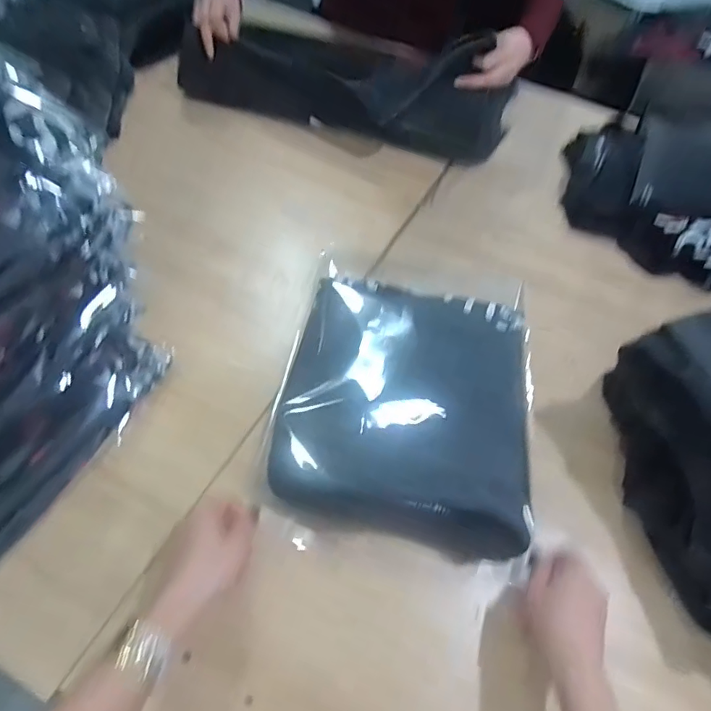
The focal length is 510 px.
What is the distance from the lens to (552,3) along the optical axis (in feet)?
2.83

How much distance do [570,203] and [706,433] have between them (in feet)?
1.58

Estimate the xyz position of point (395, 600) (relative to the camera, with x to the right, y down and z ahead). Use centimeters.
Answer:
(3.8, 23.1, 48.1)

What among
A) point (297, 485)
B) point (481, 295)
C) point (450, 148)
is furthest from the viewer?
point (450, 148)

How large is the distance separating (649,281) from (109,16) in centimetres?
95.9

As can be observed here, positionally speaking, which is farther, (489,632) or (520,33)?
(520,33)

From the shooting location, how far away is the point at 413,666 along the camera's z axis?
45.9 cm

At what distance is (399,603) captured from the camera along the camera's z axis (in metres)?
0.48

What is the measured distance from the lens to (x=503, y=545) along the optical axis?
0.49 m

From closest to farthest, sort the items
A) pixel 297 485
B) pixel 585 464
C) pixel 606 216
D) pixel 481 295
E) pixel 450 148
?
1. pixel 297 485
2. pixel 585 464
3. pixel 481 295
4. pixel 606 216
5. pixel 450 148

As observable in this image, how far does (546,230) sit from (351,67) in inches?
16.49

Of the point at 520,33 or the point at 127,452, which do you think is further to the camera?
the point at 520,33

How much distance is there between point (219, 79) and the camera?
0.87m

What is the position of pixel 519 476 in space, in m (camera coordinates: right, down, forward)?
(0.170, 0.126, 0.528)

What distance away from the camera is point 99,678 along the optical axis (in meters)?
0.35

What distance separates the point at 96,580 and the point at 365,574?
0.833ft

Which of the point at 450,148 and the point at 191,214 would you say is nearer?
the point at 191,214

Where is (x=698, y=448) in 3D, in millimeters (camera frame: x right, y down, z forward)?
(308, 84, 459)

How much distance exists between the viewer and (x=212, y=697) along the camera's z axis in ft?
1.44

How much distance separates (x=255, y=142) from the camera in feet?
2.81

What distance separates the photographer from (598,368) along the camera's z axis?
645 mm

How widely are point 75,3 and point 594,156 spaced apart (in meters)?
0.86

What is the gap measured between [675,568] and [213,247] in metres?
0.67
